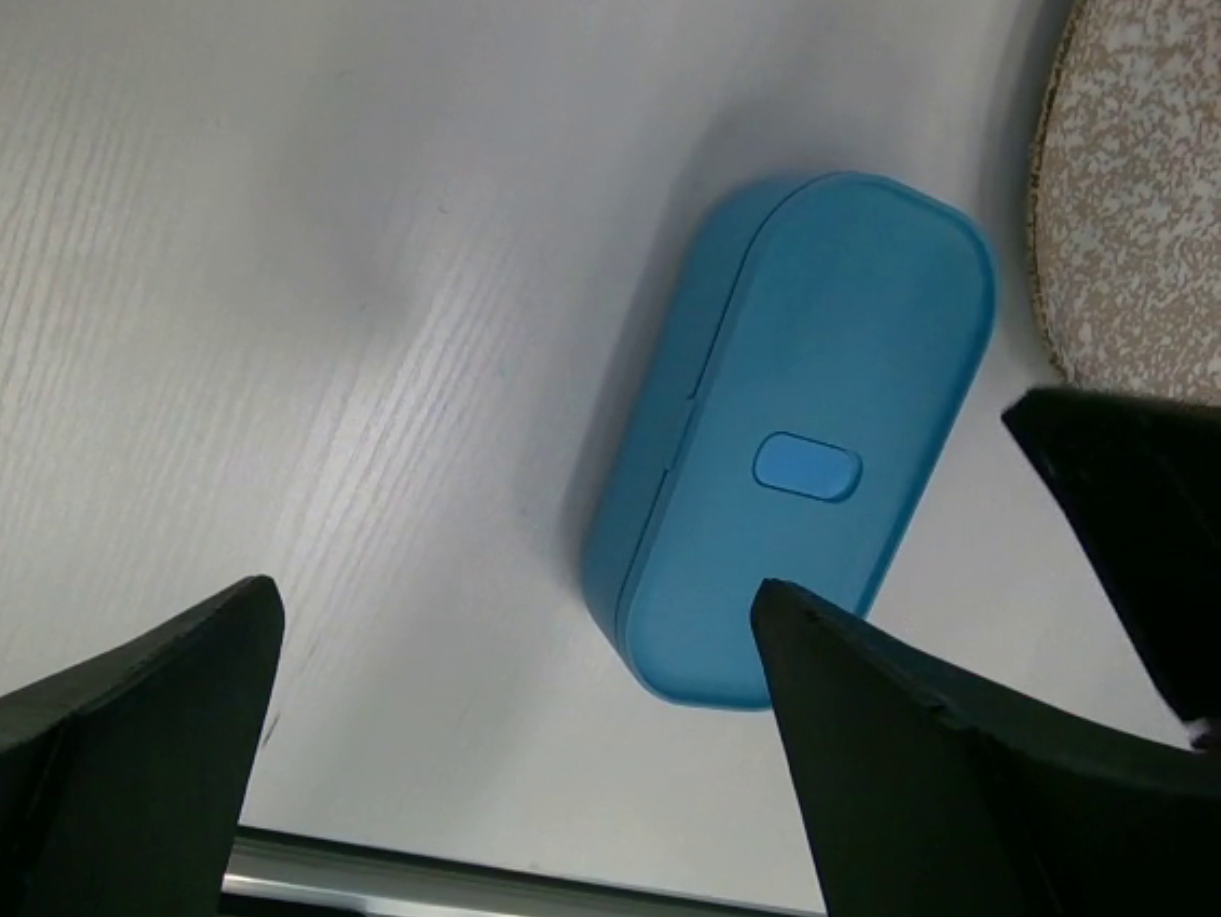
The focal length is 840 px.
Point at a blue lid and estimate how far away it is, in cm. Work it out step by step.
Position in the image: (855, 331)
Edges: (703, 704), (908, 191)
Apparent size = √((908 − 703)² + (704 − 191)²) = 552 px
Physical size ≈ 18.4 cm
Depth = focal length × physical size ÷ apparent size = 840 × 18.4 ÷ 552 = 28.0 cm
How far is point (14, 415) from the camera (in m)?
0.248
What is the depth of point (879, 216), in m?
0.261
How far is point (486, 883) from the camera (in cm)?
37.1
